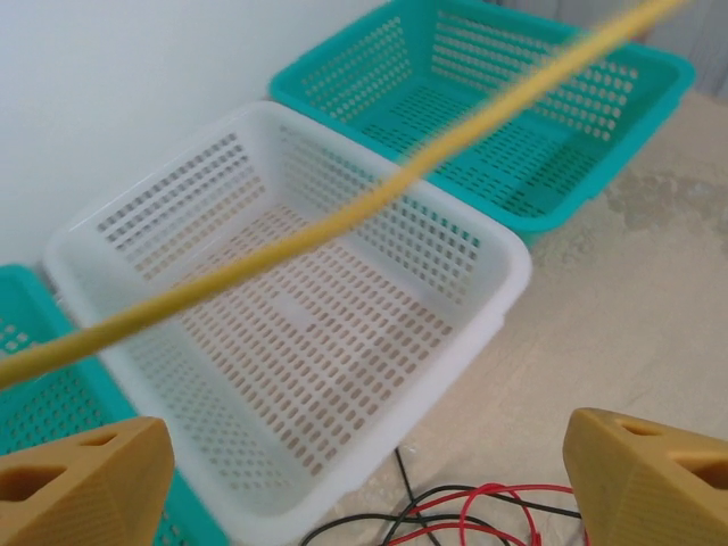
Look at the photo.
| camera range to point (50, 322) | 0.339 meters |
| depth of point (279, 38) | 0.592 meters |
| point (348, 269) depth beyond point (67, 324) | 0.111 meters |
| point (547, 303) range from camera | 0.401 meters |
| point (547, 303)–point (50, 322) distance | 0.414 meters |
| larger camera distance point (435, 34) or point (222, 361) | point (435, 34) |
